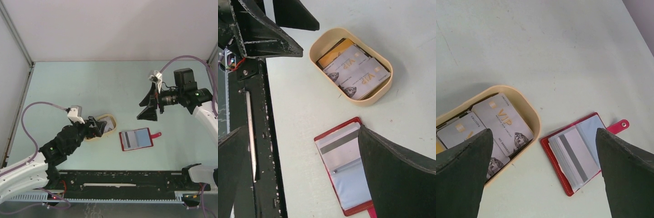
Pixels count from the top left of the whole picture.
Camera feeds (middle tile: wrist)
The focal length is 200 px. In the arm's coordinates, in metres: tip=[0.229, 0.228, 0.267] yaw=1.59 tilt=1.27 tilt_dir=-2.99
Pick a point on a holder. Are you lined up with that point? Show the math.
Holder: at (342, 168)
Spot straight below the gripper: (354, 159)
Gap right in the image ≈ -0.023 m
Gap up in the image ≈ -0.016 m
Image right, in the arm's axes = (cos(yaw), sin(yaw)) = (cos(1.59), sin(1.59)) = (-0.019, 1.000)
Image up, in the arm's axes = (-sin(yaw), cos(yaw)) = (-1.000, -0.019)
Move = gap right × image right + gap up × image up = -0.023 × (-0.019, 1.000) + (-0.016) × (-1.000, -0.019) = (0.016, -0.023) m
Target = tip + move = (0.229, 0.228) + (0.016, -0.023) = (0.245, 0.205) m
Distance to move = √(0.016² + (-0.023)²) = 0.028 m
Lined up (within 0.02 m)? 0.028 ≥ 0.02, so no
